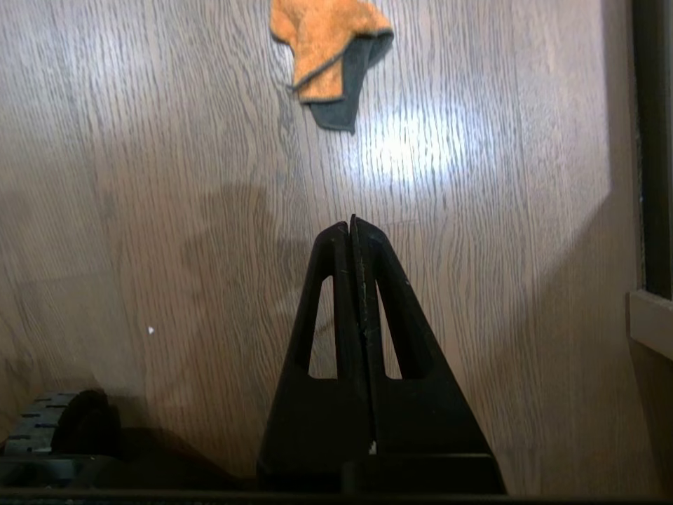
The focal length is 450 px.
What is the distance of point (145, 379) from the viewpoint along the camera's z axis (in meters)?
0.562

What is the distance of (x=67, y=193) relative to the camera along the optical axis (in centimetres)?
52.1

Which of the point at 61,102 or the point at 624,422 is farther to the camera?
the point at 624,422

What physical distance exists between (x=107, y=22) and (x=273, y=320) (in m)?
0.395

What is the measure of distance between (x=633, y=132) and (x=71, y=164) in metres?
0.659

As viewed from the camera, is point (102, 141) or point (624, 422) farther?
point (624, 422)

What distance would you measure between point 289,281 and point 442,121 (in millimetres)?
260

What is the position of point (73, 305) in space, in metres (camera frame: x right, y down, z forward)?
(-0.334, 0.066, 0.544)

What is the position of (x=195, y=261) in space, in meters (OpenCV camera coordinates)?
(-0.176, 0.009, 0.539)

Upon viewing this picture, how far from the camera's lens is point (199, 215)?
1.740 ft

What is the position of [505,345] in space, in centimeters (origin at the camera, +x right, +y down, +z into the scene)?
(20.7, 11.5, 57.3)

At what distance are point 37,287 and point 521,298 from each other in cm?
60.2

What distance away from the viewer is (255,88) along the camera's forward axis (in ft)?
1.675

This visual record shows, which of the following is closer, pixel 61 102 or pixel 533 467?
pixel 61 102

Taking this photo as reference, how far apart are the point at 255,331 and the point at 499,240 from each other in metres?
0.318

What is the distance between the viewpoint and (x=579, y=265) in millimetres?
560

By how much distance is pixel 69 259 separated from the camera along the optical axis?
0.534m

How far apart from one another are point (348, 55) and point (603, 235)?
0.369 m

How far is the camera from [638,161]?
1.742ft

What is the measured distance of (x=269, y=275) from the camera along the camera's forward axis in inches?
21.47

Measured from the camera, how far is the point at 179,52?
0.500 meters
